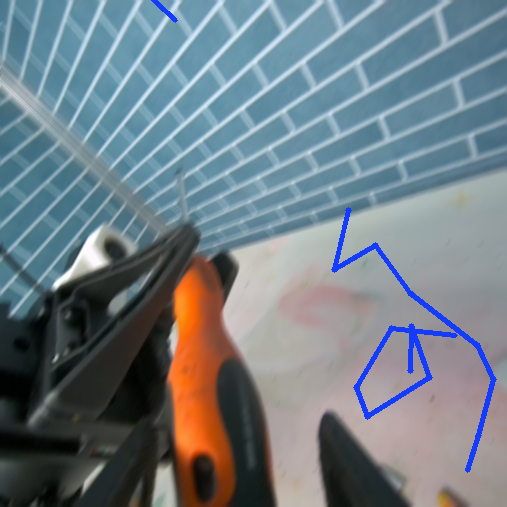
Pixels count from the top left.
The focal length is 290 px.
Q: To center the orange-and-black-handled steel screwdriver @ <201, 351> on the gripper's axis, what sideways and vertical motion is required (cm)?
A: left by 0.9 cm; up by 2.1 cm
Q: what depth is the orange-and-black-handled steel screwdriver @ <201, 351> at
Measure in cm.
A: 9.5 cm
